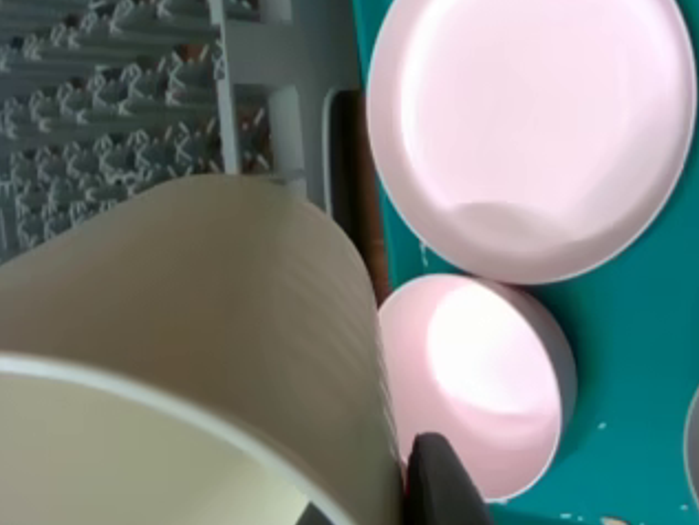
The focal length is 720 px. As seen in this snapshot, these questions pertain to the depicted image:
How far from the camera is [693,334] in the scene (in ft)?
1.09

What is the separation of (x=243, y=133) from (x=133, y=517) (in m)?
0.29

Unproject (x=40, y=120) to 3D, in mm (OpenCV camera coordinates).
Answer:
(-271, -126, 638)

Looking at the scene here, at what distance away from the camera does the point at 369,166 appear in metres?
0.45

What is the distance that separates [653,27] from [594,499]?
0.24 meters

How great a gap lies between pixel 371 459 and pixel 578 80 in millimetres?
315

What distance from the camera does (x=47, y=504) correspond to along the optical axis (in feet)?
0.38

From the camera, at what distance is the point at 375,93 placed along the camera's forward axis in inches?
16.16

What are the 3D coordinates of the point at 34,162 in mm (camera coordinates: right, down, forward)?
(-296, -96, 688)

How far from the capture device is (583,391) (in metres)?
0.38

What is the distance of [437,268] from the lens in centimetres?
42.6

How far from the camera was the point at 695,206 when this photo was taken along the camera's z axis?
0.32 metres

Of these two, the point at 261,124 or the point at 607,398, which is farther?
the point at 261,124

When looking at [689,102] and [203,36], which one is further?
[203,36]

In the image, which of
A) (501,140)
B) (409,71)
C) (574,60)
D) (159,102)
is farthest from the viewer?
(159,102)

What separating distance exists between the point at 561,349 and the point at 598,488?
8.6 cm

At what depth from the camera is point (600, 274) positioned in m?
0.36

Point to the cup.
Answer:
(73, 411)
